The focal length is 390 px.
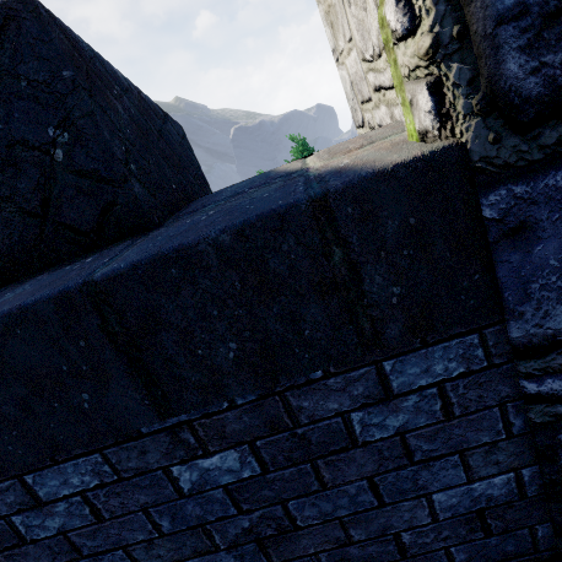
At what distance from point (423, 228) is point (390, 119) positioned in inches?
58.0

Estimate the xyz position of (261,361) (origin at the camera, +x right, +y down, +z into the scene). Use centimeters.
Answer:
(-6, 25, 124)

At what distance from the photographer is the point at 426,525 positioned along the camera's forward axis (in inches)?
58.7

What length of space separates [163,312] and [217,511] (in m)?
0.82

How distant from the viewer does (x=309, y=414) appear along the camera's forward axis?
4.32 feet

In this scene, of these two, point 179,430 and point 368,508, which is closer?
point 179,430

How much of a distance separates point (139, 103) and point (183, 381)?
158cm

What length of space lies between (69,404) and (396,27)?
1488 mm

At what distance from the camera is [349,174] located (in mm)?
1091

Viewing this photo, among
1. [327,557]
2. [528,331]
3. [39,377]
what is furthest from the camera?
[327,557]

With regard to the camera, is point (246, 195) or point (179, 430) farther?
point (246, 195)

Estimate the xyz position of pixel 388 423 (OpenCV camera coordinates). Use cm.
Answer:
(36, 48, 132)

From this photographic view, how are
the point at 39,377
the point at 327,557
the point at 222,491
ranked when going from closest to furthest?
the point at 39,377 → the point at 222,491 → the point at 327,557

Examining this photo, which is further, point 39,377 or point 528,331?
point 39,377

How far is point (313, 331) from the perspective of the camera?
1.20m

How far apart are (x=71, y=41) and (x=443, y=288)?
176 cm

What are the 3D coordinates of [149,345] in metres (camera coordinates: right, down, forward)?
(-0.40, 0.19, 1.24)

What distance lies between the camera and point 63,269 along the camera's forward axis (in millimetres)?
1602

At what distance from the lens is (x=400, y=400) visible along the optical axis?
128cm

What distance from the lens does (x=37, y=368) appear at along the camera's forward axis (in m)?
1.29

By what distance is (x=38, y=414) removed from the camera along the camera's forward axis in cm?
136

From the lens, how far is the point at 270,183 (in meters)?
1.62

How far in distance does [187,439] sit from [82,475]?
0.41 m
